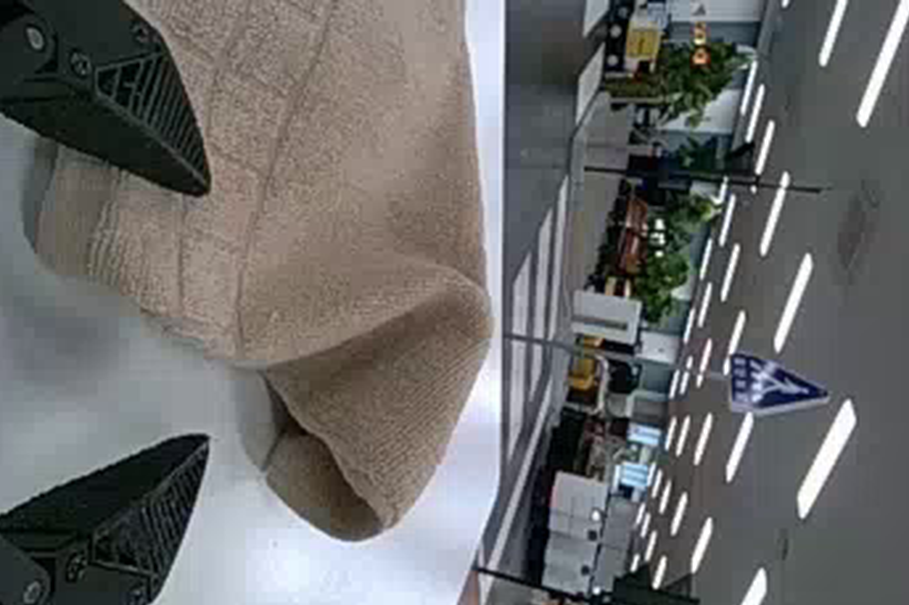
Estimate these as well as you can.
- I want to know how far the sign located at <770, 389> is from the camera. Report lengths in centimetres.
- 310.9 centimetres
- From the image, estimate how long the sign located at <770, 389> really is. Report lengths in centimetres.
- 45.7 centimetres
